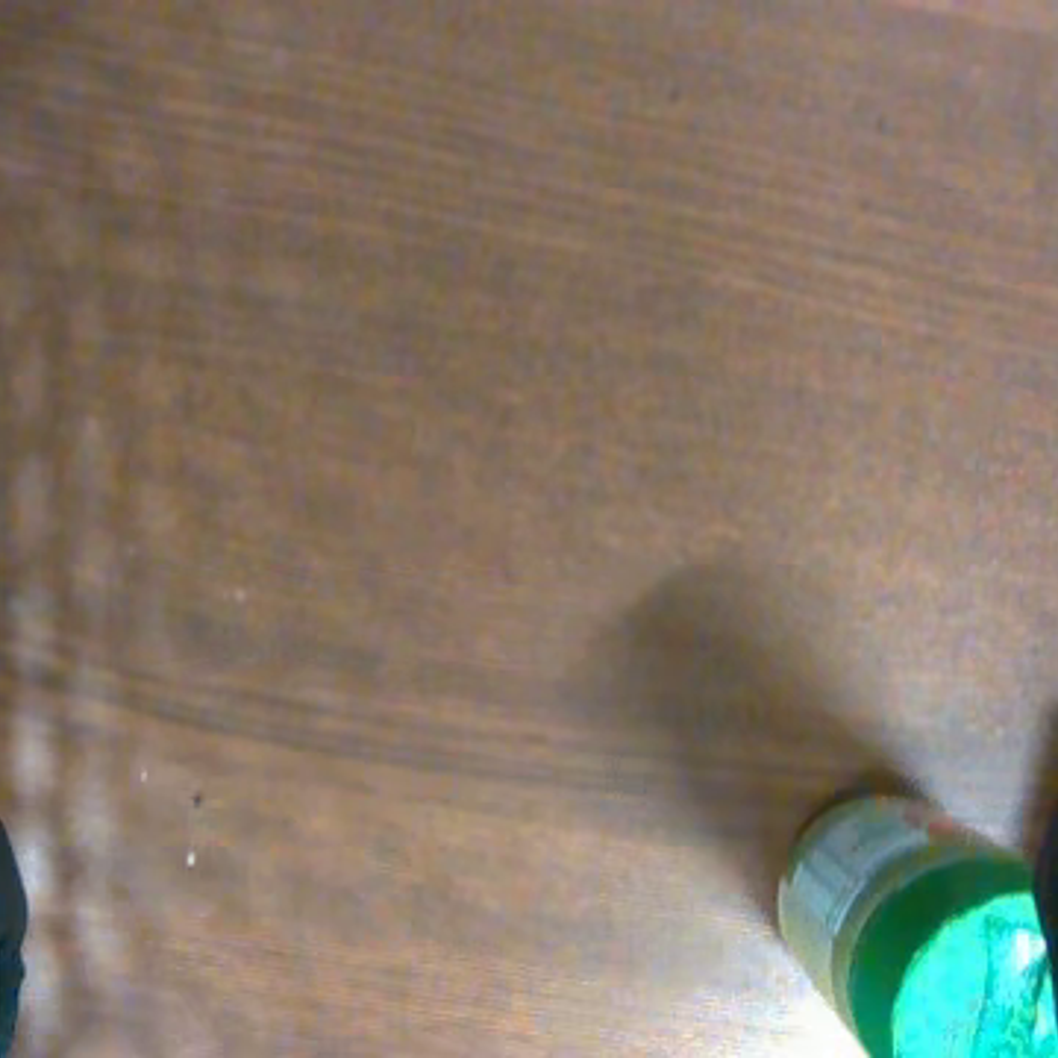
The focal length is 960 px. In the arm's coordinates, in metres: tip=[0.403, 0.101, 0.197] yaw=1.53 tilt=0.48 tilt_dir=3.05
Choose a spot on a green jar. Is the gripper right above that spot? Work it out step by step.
Green jar: at (906, 900)
Where the gripper would land: (484, 652)
Error right in the picture ≈ 0.106 m
Error up in the picture ≈ -0.054 m
Picture right, in the arm's axes = (cos(yaw), sin(yaw)) = (cos(1.53), sin(1.53)) = (0.041, 0.999)
Picture up, in the arm's axes = (-sin(yaw), cos(yaw)) = (-0.999, 0.041)
Move = error right × picture right + error up × picture up = 0.106 × (0.041, 0.999) + (-0.054) × (-0.999, 0.041) = (0.058, 0.104) m
Goal = tip + move = (0.403, 0.101) + (0.058, 0.104) = (0.461, 0.205) m
Length of the move = √(0.058² + 0.104²) = 0.119 m
Lined up (within 0.02 m)? 0.119 ≥ 0.02, so no
